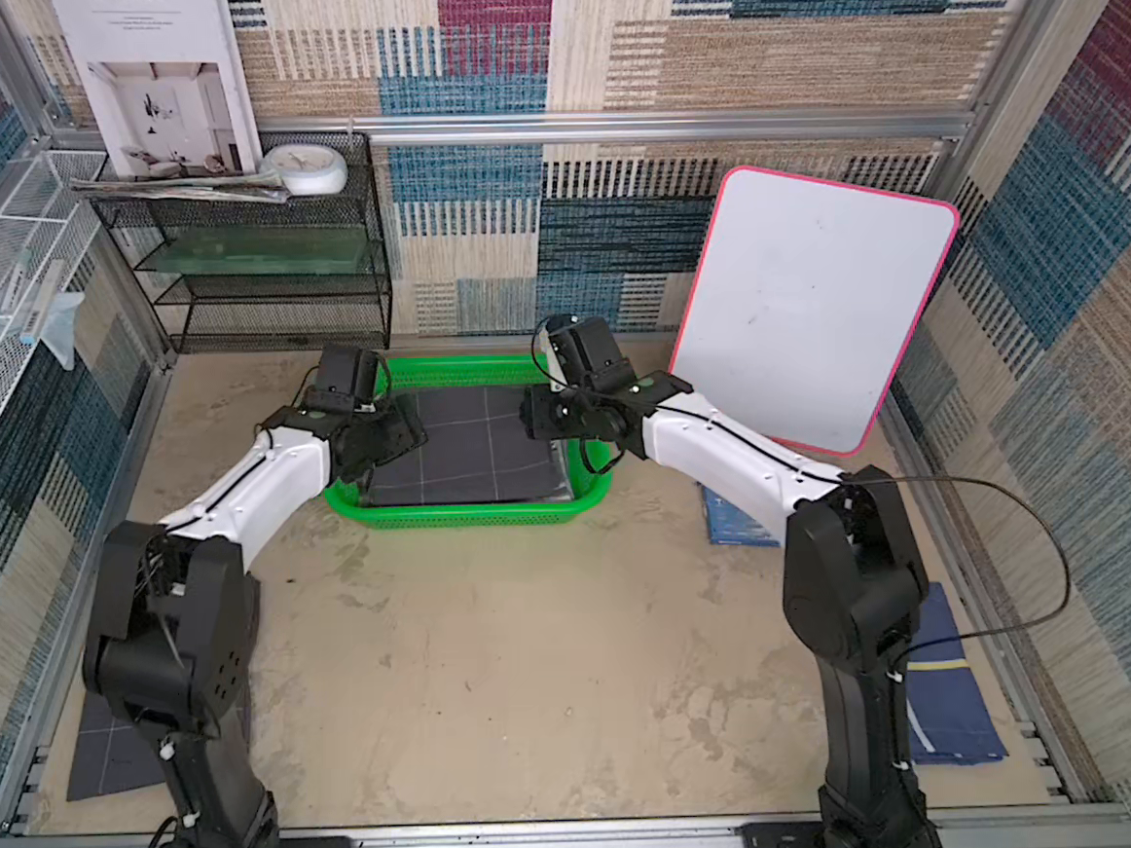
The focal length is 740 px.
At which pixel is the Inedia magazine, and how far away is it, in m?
(174, 102), 0.846 m
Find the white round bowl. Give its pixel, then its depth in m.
(305, 169), 0.908 m
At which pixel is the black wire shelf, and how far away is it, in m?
(306, 273), 0.948 m
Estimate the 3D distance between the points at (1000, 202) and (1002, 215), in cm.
1.8
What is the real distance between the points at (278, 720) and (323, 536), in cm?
24.0
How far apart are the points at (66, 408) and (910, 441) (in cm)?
123.8
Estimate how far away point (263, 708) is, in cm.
86.3
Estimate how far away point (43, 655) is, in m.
0.935
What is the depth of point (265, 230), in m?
1.084
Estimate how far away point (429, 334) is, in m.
1.261
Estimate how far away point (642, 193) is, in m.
1.069
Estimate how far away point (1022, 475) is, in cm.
92.2
